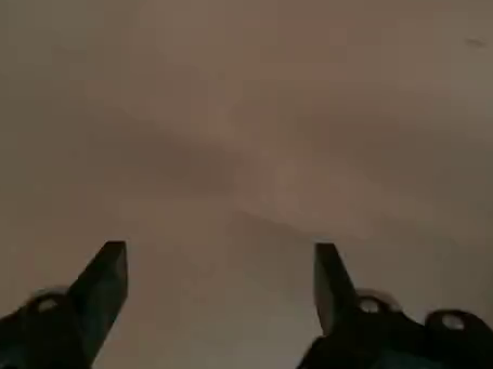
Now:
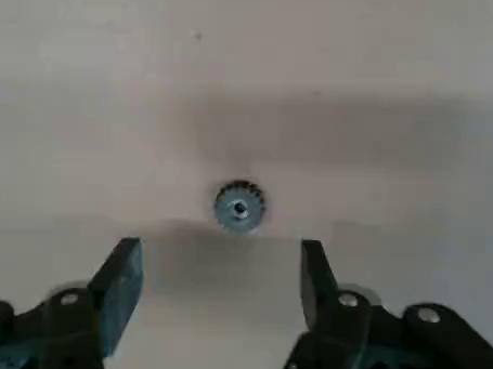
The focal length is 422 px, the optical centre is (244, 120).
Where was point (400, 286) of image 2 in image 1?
[34, 170]
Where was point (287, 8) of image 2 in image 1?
out of view
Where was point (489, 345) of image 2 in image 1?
on the gripper
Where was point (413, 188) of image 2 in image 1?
[55, 101]
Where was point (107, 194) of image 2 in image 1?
out of view
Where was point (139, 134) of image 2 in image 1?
out of view
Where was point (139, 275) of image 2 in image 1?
on the gripper
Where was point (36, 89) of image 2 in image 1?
out of view
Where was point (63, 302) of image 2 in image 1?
on the gripper
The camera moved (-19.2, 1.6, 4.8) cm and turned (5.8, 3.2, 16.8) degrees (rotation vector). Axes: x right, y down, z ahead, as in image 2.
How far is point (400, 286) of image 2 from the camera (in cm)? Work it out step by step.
Match in image 1: (34, 170)
Lens distortion: small
Without the rotation = (34, 170) rotated by (-5.8, -3.2, -16.8) degrees = (30, 281)
Disparity in x = 30 - 400 = -370 px
Pixels from centre = 30 - 244 = -214 px
Depth = (focal length * move right - pixels from centre * move ahead) / disparity = (422 * (-19.2) - (-214) * 4.8) / (-370) = (-8102.4 - (-1027.2)) / (-370) = -7075.2 / (-370) = 19.1 cm
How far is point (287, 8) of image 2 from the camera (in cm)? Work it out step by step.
Match in image 1: out of view, so can't triangulate
Depth: about 18.0 cm
